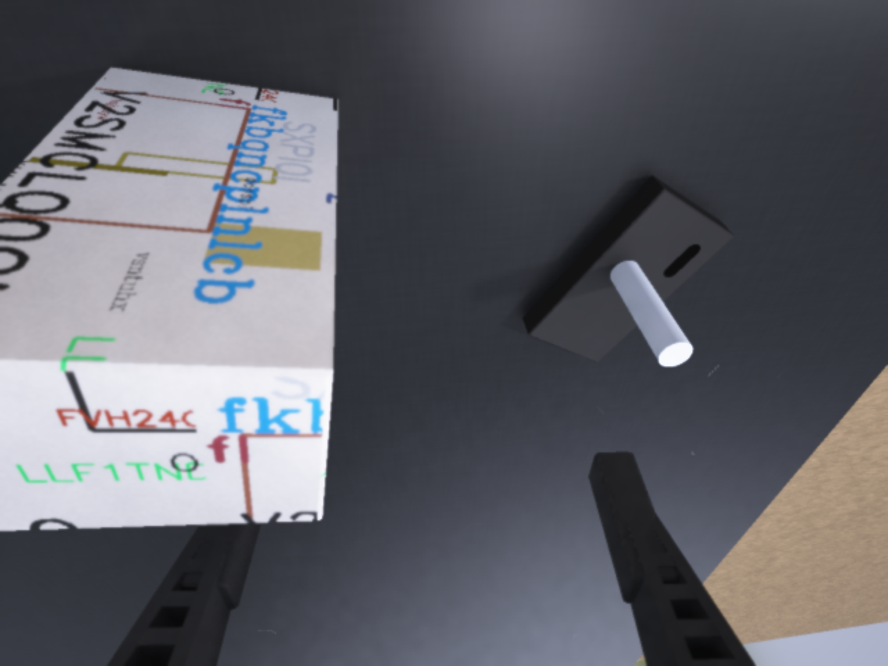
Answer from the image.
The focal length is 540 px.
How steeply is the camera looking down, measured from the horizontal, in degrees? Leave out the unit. 46
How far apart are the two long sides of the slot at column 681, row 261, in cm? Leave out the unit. 0.5
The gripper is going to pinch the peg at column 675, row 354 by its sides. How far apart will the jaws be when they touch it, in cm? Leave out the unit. 1.0
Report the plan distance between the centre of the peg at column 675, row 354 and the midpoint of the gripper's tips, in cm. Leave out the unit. 7.7
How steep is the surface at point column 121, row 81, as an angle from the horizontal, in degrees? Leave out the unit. 90
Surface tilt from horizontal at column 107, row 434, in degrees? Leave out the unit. 0
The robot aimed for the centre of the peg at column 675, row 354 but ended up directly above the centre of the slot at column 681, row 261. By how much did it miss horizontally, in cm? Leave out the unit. 2.1
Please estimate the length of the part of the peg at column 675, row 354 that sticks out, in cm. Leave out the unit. 4.1
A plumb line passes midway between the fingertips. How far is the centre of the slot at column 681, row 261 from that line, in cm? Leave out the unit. 9.7
